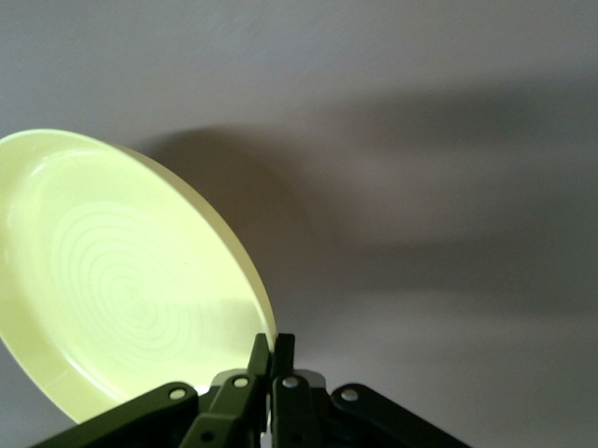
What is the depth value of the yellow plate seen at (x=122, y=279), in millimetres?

181

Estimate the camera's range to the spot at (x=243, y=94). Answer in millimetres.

210

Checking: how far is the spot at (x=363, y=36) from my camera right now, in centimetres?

18.8

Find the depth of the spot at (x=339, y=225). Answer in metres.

0.235

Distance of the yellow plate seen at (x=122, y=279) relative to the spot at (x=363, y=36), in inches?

6.9

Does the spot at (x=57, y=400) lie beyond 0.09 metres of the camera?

yes

